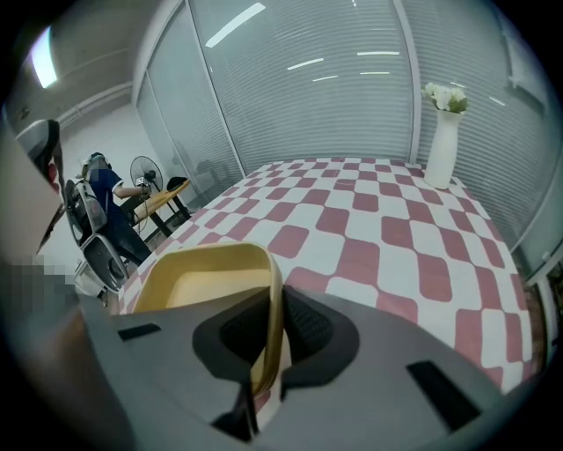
Seen from the camera, the spot at column 163, row 218 lies at a depth of 226 cm.
For the spot at column 188, row 268 versus the spot at column 240, row 119, the deeper object is the spot at column 240, row 119.
Of the pair the spot at column 230, row 251 and the spot at column 337, row 192, the one farther out is the spot at column 337, row 192.
Measured in 3D, the distance from the spot at column 240, row 119 to the spot at column 337, row 192 is 81 cm.
The spot at column 311, row 173 lies at roughly 52 cm from the camera.
